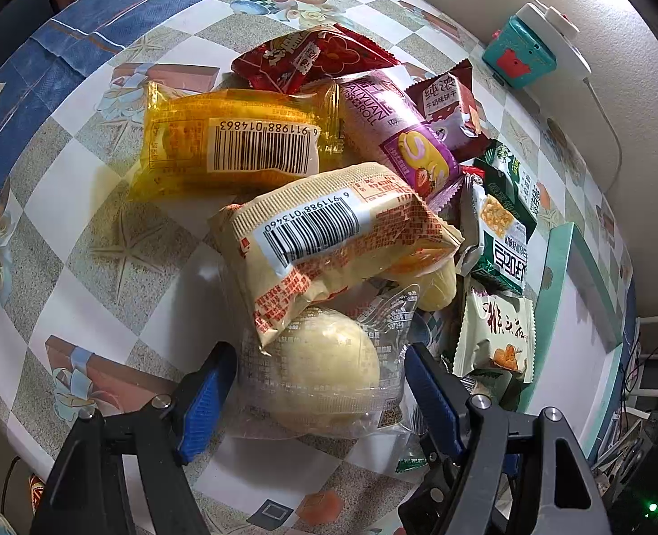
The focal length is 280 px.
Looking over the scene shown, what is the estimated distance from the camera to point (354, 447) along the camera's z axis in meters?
0.132

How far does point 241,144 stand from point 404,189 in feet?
0.223

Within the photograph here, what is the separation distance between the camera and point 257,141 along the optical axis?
4.01 inches

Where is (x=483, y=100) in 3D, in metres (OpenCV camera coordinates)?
(0.161, -0.173, 0.214)

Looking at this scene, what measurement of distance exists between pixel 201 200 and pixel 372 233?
0.291ft

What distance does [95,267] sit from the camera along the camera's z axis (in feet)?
0.350

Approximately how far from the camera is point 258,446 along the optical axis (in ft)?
0.387

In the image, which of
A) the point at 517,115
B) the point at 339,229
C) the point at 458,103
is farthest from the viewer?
the point at 517,115

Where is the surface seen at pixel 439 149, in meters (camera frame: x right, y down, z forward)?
(0.061, -0.065, 0.134)

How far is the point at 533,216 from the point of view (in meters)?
0.171

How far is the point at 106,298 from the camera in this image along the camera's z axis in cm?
10.7

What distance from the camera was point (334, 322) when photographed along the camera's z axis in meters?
0.102

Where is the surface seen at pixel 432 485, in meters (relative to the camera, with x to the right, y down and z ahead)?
(0.044, 0.088, 0.081)

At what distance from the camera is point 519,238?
0.519ft

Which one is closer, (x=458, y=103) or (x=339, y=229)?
(x=339, y=229)

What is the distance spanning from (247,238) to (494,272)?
142 millimetres

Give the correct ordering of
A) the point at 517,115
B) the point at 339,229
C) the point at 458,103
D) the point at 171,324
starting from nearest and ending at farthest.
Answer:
1. the point at 339,229
2. the point at 171,324
3. the point at 458,103
4. the point at 517,115

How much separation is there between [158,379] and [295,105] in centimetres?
14.6

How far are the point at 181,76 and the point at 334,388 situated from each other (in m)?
0.204

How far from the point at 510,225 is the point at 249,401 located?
0.604 ft

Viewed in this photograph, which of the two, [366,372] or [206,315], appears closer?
[366,372]

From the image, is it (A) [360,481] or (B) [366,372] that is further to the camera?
(A) [360,481]

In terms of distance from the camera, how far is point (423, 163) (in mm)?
131
